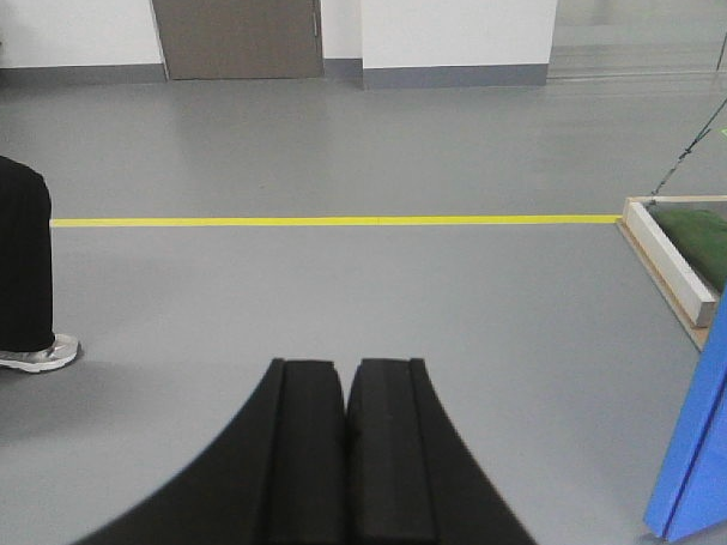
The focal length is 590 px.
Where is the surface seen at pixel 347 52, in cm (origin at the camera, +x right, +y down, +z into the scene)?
(-8.7, -122.6, 325.1)

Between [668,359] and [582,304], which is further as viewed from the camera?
[582,304]

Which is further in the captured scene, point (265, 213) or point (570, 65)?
point (570, 65)

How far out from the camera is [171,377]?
1.38 metres

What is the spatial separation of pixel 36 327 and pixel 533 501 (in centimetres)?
105.3

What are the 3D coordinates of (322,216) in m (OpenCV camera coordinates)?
(-0.138, -0.191, 1.992)

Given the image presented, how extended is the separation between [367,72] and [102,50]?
4.979 ft

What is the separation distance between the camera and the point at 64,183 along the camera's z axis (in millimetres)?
2278

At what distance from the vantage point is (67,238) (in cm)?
192.1

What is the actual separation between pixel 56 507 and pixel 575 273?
1350 mm

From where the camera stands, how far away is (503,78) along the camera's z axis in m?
3.07

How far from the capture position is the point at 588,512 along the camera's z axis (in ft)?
3.51

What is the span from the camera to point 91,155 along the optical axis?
2.52 meters

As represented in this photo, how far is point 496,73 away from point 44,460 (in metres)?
2.68

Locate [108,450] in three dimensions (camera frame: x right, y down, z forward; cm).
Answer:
(-51.7, 36.1, 121.3)

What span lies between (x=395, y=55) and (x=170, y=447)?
240.1cm

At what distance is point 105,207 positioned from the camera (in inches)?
82.89

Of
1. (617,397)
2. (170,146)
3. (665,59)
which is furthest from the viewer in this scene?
(665,59)

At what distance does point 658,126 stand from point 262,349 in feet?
6.57

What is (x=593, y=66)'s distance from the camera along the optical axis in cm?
312.5

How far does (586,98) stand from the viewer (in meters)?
2.83

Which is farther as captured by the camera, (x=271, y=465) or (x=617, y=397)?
(x=617, y=397)

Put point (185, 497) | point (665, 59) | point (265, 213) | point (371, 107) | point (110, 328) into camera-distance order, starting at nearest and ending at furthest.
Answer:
point (185, 497) < point (110, 328) < point (265, 213) < point (371, 107) < point (665, 59)
